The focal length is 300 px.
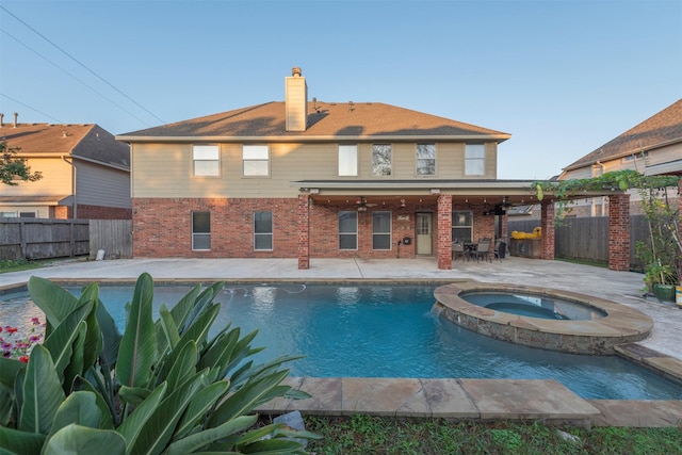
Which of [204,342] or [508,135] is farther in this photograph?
[508,135]

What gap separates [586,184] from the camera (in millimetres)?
8453

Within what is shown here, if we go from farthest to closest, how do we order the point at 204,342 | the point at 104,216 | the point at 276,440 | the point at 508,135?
the point at 104,216, the point at 508,135, the point at 204,342, the point at 276,440

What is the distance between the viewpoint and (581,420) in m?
2.33

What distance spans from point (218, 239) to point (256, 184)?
285 centimetres

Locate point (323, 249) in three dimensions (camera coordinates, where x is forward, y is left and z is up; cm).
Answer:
(1304, 76, -97)

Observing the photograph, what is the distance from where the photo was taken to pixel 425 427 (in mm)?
2291

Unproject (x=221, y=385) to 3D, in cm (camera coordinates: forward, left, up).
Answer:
(103, 41, -54)

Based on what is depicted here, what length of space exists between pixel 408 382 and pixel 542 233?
1272 centimetres

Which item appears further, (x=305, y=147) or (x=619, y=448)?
(x=305, y=147)

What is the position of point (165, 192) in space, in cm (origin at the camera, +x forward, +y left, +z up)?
(1295, 755, 151)

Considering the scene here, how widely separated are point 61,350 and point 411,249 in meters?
12.7

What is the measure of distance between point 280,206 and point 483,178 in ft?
28.1

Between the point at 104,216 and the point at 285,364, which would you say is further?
the point at 104,216

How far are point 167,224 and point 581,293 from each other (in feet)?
46.8

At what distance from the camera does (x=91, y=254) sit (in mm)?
12664

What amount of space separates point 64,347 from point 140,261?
42.7ft

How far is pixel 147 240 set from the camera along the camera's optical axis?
42.6 ft

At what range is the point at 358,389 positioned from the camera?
2.69 meters

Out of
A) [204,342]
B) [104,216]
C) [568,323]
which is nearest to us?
[204,342]

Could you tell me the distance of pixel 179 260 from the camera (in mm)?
12266

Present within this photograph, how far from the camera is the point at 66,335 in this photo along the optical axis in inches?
44.1

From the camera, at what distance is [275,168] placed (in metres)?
12.9
